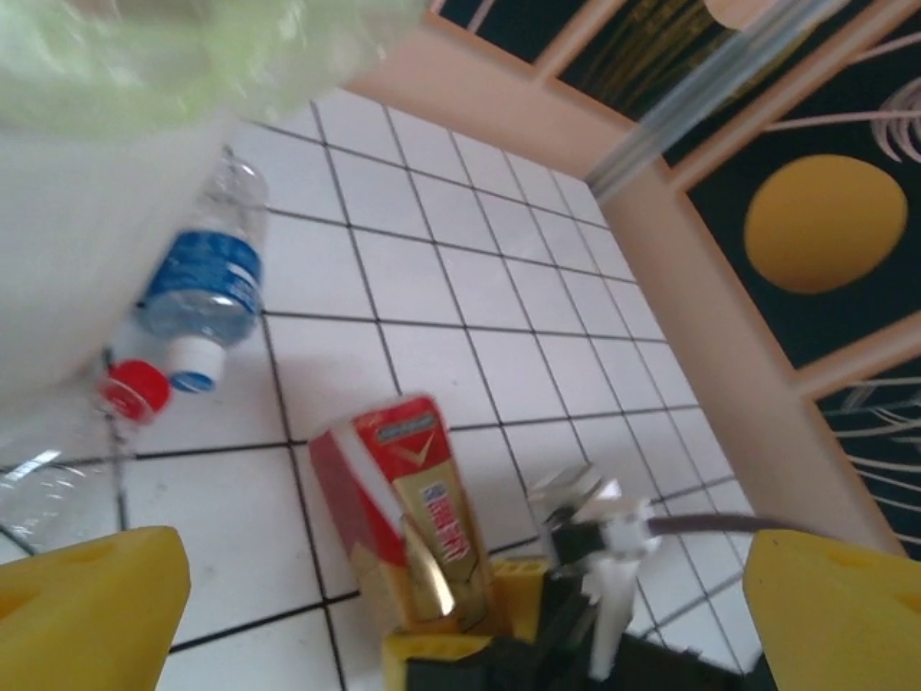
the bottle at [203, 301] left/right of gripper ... Left
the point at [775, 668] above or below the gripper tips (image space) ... Below
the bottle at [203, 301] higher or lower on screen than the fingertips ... Higher
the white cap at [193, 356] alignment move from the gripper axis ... 147 millimeters to the left, then 69 millimeters down
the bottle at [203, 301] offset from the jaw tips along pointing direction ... 229 millimeters
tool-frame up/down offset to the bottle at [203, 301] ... 46 millimeters down
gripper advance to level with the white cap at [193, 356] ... 206 millimeters
